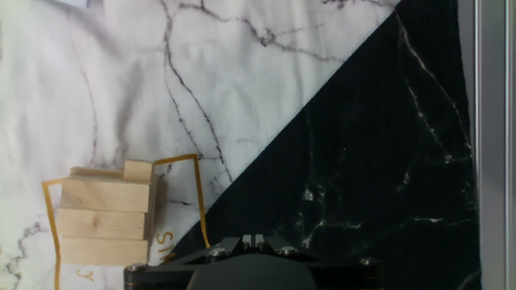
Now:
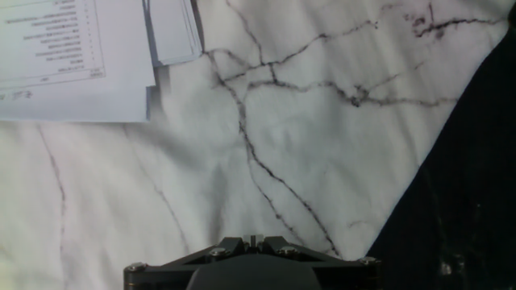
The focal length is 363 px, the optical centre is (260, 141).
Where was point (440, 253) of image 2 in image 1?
[306, 181]
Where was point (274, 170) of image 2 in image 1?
[185, 79]
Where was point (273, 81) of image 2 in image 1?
[201, 7]
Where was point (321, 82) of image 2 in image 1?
[239, 17]
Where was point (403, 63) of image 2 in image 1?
[307, 20]
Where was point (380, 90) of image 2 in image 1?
[285, 38]
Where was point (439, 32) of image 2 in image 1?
[341, 4]
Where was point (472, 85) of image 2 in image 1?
[357, 52]
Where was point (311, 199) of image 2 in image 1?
[211, 112]
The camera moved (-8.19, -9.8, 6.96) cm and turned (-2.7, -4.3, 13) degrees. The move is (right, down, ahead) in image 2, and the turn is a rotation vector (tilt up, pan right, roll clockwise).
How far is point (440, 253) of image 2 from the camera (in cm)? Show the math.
In image 1: (306, 181)
Lens distortion: small
Without the rotation = (306, 181) rotated by (2.7, 4.3, -13) degrees = (340, 150)
Parallax in y = 150 - 253 = -103 px
Pixels from centre = 150 - 141 = 9 px
Depth = (focal length × move down - pixels from centre × move ahead) / parallax = (363 × (-9.8) - 9 × 6.96) / (-103) = (-3557.4 - 62.64) / (-103) = -3620.04 / (-103) = 35.1 cm
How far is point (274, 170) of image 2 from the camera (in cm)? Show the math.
In image 1: (185, 79)
Lens distortion: small
Without the rotation = (185, 79) rotated by (2.7, 4.3, -13) degrees = (199, 78)
Parallax in y = 78 - 170 = -92 px
Pixels from centre = 78 - 141 = -63 px
Depth = (focal length × move down - pixels from centre × move ahead) / parallax = (363 × (-9.8) - (-63) × 6.96) / (-92) = (-3557.4 - (-438.48)) / (-92) = -3118.92 / (-92) = 33.9 cm
